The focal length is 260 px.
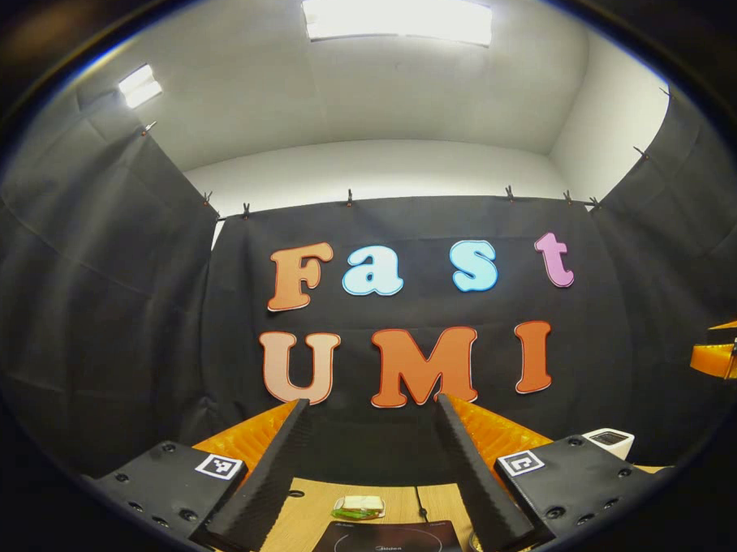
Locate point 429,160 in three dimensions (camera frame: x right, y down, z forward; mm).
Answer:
(528, -1142, 2002)

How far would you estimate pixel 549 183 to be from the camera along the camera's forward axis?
1.88m

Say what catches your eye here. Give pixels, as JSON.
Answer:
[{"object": "white box", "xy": [609, 439]}, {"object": "green-and-white pack", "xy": [359, 506]}, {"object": "black induction cooktop", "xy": [385, 545]}]

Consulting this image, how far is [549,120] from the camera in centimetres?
149.1

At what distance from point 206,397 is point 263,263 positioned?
66.7 centimetres

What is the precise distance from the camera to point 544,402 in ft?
2.03

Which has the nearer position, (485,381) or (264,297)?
(485,381)

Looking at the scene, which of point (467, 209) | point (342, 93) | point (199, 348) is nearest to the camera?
point (199, 348)

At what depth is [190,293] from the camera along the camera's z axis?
2.841 ft

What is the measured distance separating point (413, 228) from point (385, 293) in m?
0.34

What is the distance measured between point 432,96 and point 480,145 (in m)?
0.81

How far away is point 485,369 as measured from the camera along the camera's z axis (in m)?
0.72

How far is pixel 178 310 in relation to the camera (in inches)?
30.22

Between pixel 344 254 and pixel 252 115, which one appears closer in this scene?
pixel 344 254

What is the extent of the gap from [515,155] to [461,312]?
2.20 meters

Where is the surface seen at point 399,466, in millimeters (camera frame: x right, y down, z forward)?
(101, 680, 606)

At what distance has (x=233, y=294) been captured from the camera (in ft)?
3.18

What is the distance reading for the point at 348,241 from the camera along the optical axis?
104.1 centimetres
